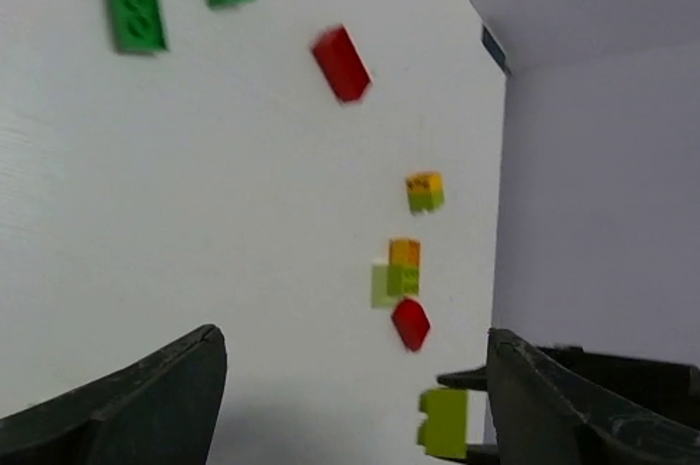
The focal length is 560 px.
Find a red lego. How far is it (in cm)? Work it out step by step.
Pixel: (335, 52)
Endpoints: (325, 32), (358, 99)
Size in pixels = √((358 - 325)² + (99 - 32)²) = 75 px
Actual size ≈ 6.8 cm
Distance from the camera = focal length · actual size / size in pixels = 560 · 6.8 / 75 = 50.8 cm
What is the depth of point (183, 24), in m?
0.393
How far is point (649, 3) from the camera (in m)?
0.775
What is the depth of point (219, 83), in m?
0.422
